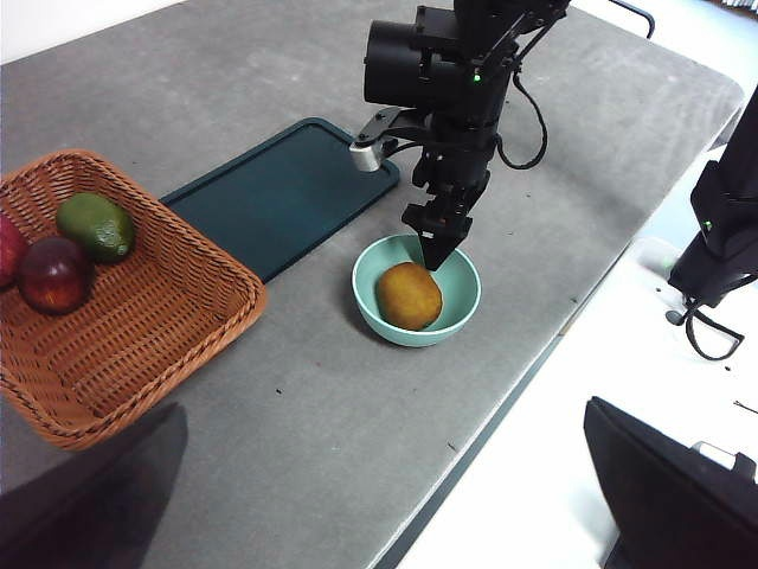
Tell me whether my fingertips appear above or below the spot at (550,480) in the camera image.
Above

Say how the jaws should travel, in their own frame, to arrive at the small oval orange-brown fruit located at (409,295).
Right: 1.9 cm / down: 11.4 cm / forward: 36.2 cm

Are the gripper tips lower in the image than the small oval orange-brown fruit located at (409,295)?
Yes

